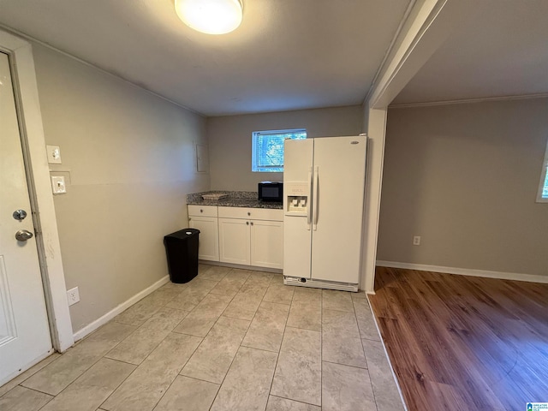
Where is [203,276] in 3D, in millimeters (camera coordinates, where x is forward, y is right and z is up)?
(2820, -920, -920)

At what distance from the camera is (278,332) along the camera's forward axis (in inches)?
71.5

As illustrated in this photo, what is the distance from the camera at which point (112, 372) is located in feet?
4.74

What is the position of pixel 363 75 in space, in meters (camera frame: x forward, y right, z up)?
(2.01, 0.83, 1.20)

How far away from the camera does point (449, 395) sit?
4.32 feet

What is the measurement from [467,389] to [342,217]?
4.94 ft

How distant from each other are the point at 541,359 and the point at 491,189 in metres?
1.89

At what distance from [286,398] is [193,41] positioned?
7.69 feet

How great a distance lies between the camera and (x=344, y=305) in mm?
2225

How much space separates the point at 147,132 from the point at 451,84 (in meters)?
3.19

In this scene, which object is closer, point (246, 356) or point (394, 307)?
point (246, 356)

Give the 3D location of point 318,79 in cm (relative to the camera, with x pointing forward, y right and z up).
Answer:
(209, 42, 122)

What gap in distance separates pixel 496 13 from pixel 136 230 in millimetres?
3162

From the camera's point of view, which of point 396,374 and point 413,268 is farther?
point 413,268

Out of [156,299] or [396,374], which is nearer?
[396,374]

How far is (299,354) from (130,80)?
2819 mm

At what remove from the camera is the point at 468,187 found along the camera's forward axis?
9.07ft

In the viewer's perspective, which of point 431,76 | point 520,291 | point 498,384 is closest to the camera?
point 498,384

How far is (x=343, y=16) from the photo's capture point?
125cm

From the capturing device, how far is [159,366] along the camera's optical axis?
1485 millimetres

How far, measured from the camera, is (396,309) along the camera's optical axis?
2.16 m

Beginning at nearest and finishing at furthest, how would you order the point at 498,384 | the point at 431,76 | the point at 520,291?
the point at 498,384 → the point at 431,76 → the point at 520,291

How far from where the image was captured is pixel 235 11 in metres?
1.09
